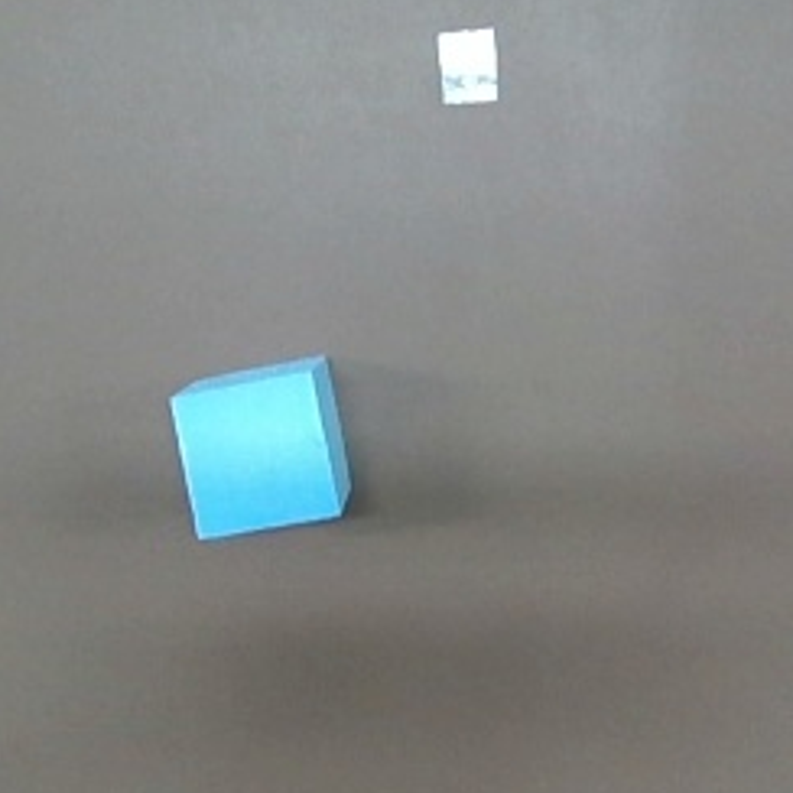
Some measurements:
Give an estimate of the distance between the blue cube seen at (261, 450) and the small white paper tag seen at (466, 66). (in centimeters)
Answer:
That's roughly 18.6 centimeters.
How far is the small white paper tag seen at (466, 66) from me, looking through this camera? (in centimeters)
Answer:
54.3 centimeters.
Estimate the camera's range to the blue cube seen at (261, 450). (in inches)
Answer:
About 20.7 inches from the camera.
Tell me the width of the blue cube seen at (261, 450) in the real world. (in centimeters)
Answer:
My estimate is 6.8 centimeters.
